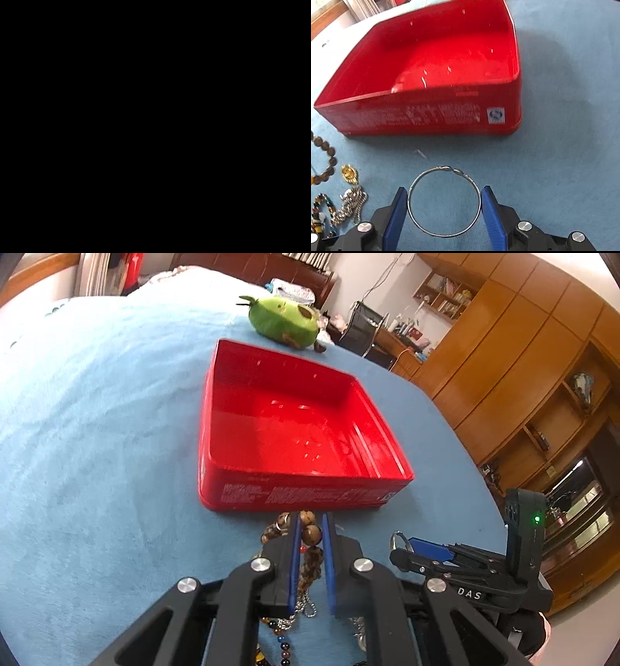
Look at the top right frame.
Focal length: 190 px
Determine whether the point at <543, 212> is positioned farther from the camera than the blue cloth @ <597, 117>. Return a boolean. False
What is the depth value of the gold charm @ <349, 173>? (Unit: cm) 18.5 cm.
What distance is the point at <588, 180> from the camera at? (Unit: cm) 13.6 cm.
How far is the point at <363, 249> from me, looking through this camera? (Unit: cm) 5.5 cm.
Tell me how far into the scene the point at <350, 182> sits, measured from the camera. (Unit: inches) 7.0 in.
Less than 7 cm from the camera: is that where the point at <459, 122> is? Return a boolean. False
